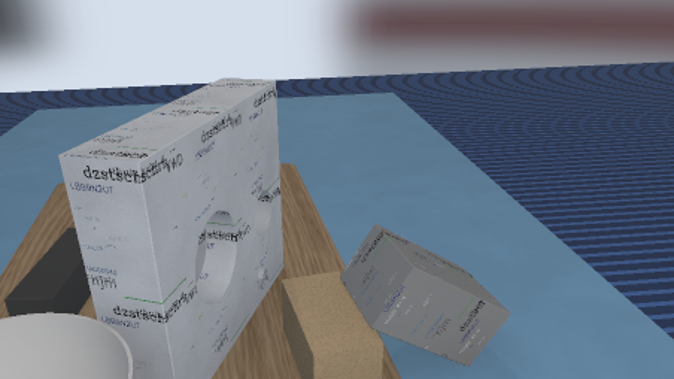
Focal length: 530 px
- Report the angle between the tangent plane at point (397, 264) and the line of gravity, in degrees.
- 34 degrees
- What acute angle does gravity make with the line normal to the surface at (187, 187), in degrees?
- 90 degrees
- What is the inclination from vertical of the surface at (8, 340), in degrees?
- 5 degrees
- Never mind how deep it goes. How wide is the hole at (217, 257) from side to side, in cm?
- 5.3 centimeters
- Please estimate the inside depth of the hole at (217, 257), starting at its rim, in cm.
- 2.0 centimeters
